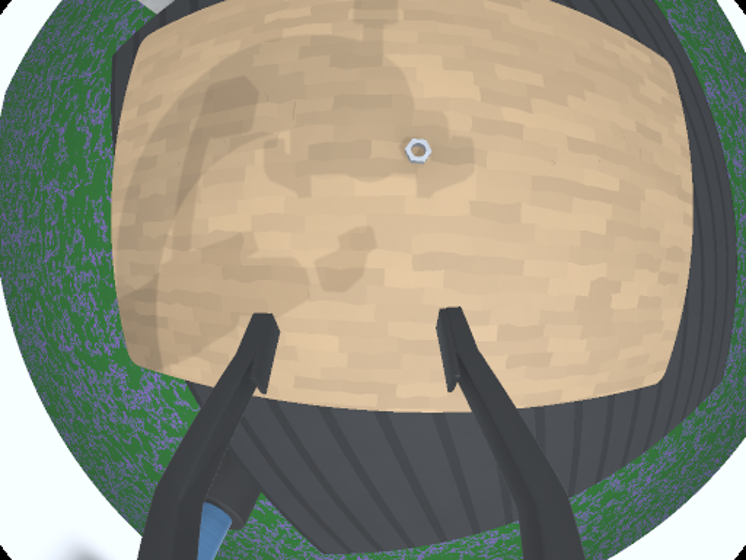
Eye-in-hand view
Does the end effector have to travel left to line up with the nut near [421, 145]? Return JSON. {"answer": false}
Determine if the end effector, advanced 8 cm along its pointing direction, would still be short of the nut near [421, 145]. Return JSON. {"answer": true}
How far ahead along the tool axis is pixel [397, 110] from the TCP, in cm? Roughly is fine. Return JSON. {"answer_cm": 14}
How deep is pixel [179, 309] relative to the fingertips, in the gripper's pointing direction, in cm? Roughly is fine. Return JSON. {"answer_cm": 7}
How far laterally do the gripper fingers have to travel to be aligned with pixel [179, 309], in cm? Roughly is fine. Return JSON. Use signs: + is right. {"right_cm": -17}
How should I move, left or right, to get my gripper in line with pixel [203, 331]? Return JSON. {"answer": "left"}
